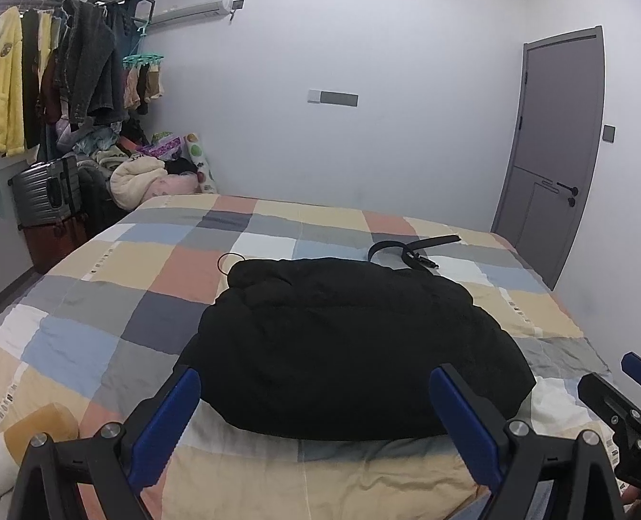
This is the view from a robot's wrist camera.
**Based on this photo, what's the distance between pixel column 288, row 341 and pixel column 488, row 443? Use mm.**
About 287 mm

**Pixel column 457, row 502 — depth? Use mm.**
About 253 mm

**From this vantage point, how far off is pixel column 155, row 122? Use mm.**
About 1879 mm

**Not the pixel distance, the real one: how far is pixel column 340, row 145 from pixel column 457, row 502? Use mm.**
About 2050 mm

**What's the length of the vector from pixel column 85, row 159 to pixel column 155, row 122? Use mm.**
About 654 mm

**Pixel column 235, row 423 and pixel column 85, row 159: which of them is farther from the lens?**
Pixel column 85, row 159

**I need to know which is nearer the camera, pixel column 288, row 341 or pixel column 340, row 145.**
Pixel column 288, row 341

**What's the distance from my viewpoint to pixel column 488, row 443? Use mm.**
About 62 mm

